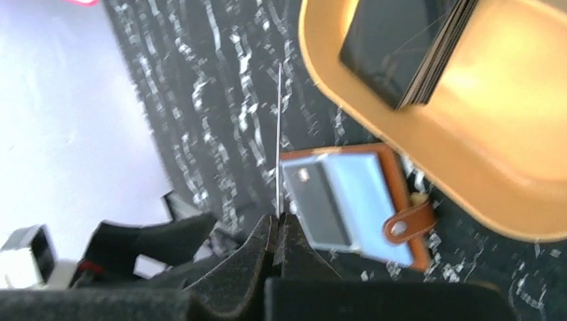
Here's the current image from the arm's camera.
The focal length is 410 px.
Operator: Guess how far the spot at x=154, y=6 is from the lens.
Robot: around 52.4 cm
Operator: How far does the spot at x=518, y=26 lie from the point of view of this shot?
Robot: around 19.3 cm
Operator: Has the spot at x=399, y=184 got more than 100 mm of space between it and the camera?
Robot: yes
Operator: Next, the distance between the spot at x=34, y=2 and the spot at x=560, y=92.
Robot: around 74.7 cm
